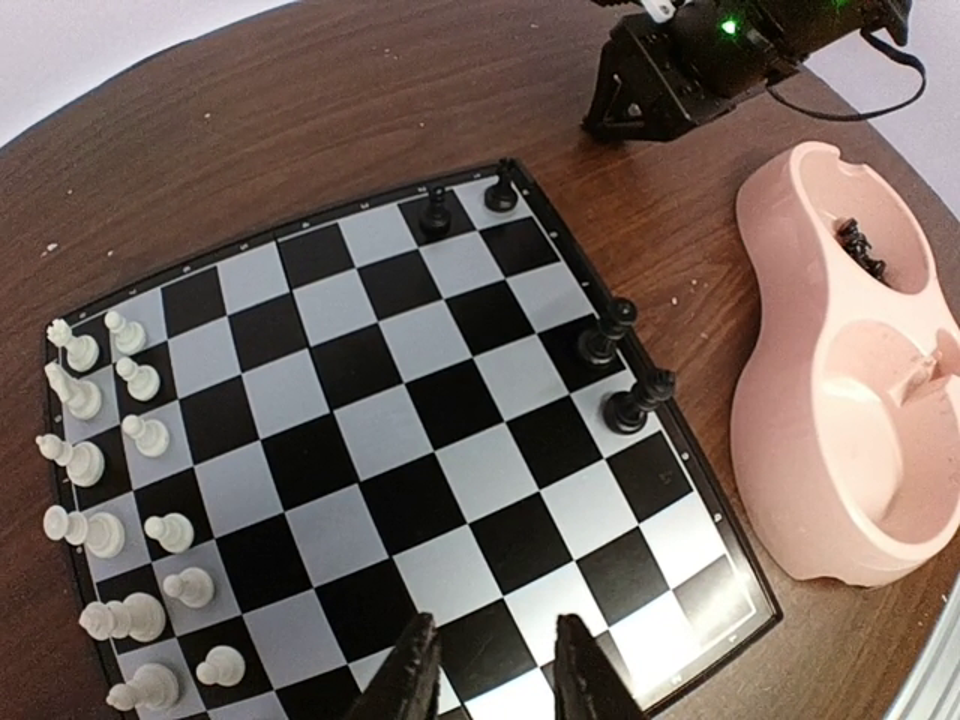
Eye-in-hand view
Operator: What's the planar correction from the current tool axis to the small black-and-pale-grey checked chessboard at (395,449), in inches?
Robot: Left 1.6 in, then down 0.8 in
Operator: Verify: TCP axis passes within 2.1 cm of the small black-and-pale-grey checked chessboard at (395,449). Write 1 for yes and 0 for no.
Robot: 0
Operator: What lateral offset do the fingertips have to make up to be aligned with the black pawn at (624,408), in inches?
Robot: Right 2.0 in
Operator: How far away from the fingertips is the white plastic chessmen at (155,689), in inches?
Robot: 5.8 in
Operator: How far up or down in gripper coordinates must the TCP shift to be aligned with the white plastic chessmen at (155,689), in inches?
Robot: Down 2.9 in
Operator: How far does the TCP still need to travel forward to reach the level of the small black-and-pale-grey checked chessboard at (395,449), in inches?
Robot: 4.1 in
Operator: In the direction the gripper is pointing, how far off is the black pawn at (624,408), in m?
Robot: 0.116 m
